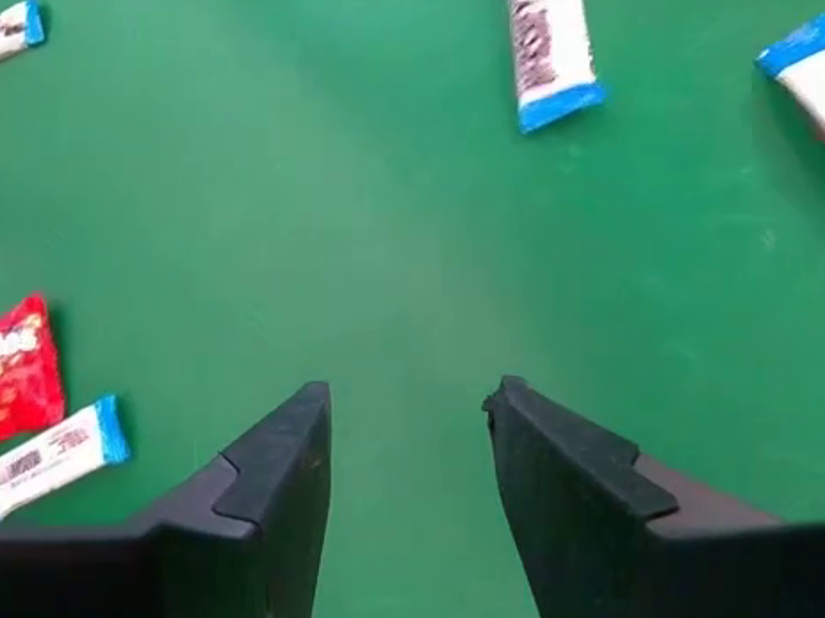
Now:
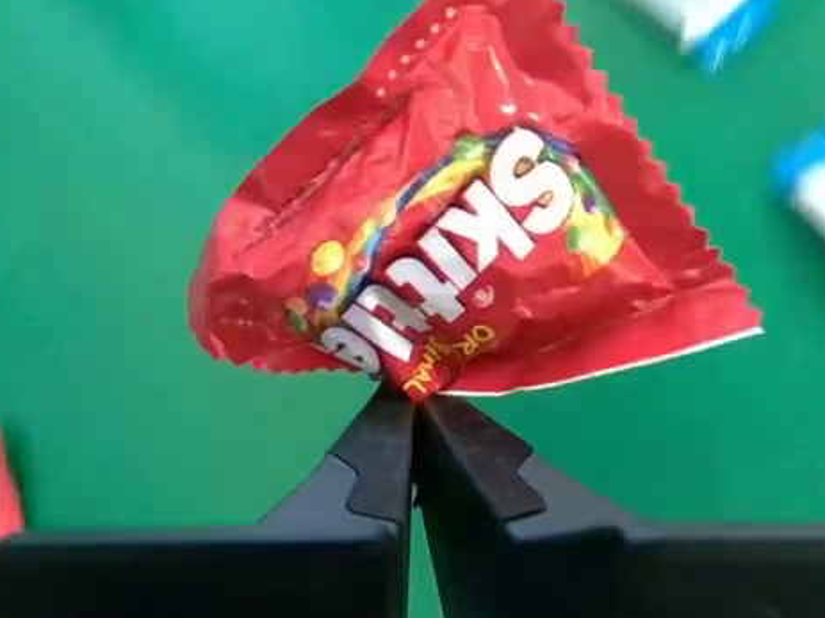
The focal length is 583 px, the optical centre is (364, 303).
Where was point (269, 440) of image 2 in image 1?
[262, 318]
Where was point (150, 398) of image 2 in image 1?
[166, 279]
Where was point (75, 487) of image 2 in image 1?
[100, 354]
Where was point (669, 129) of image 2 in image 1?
[660, 31]
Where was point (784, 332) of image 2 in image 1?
[754, 228]
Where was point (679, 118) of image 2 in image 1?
[672, 20]
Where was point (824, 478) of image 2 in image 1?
[775, 369]
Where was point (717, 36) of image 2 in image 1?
out of view
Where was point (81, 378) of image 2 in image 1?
[111, 262]
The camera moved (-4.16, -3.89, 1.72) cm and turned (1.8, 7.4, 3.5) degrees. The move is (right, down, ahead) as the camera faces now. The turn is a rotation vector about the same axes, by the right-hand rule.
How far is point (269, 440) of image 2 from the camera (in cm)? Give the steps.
Same point in image 1: (262, 318)
Lens distortion: small
Without the rotation = (262, 318) rotated by (-1.8, -7.4, -3.5) degrees = (184, 346)
Disparity in y = 346 - 440 = -94 px
Pixels from centre = 346 - 303 = 43 px
Depth = (focal length * move down - pixels from centre * move ahead) / disparity = (583 * (-3.89) - 43 * 1.72) / (-94) = (-2267.87 - 73.96) / (-94) = -2341.83 / (-94) = 24.9 cm
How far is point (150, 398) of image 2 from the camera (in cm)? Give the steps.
Same point in image 1: (166, 279)
Lens distortion: small
Without the rotation = (166, 279) rotated by (-1.8, -7.4, -3.5) degrees = (77, 312)
Disparity in y = 312 - 398 = -86 px
Pixels from centre = 312 - 303 = 9 px
Depth = (focal length * move down - pixels from centre * move ahead) / disparity = (583 * (-3.89) - 9 * 1.72) / (-86) = (-2267.87 - 15.48) / (-86) = -2283.35 / (-86) = 26.6 cm
